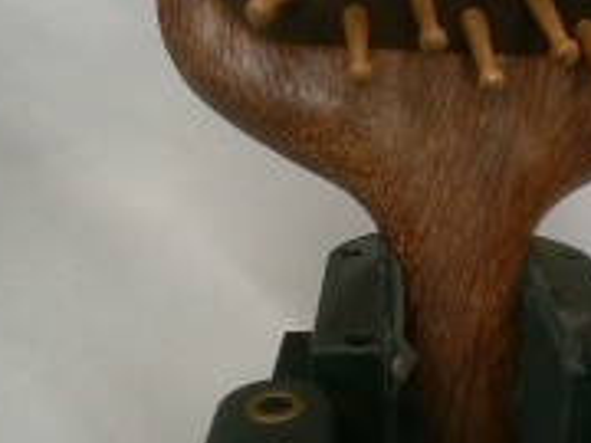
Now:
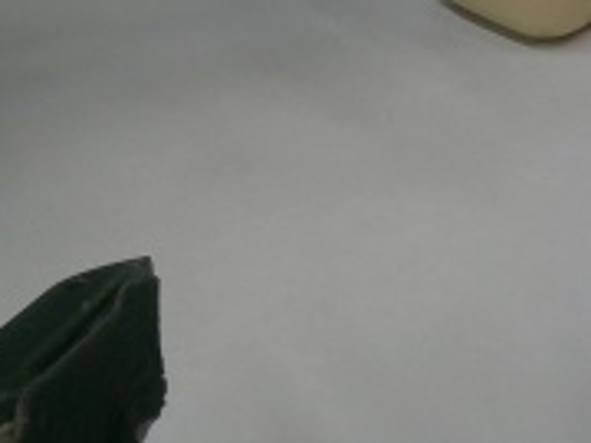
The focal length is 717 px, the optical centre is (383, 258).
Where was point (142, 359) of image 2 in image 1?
on the gripper
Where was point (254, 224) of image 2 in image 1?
[181, 324]
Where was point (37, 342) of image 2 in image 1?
on the gripper
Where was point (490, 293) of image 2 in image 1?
hidden
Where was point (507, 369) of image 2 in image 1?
out of view
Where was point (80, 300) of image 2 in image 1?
on the gripper
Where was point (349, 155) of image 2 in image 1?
[285, 232]
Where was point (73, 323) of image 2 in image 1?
on the gripper
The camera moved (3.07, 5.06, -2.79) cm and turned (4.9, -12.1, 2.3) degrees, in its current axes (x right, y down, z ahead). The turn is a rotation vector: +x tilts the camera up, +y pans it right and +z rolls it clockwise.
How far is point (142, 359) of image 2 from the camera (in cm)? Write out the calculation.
Match in image 1: it moves with the camera, so can't triangulate
Depth by eye ≈ 8.4 cm
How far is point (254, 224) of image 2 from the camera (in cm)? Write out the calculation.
Match in image 1: (181, 324)
Lens distortion: small
Without the rotation = (181, 324) rotated by (-4.9, 12.1, -2.3) degrees = (340, 388)
Shift in y = 388 - 224 = 164 px
Pixels from centre = 388 - 258 = 130 px
Depth = (focal length * move down - pixels from centre * move ahead) / shift = (717 * 5.06 - 130 * (-2.79)) / 164 = (3628.02 - (-362.7)) / 164 = 3990.72 / 164 = 24.3 cm
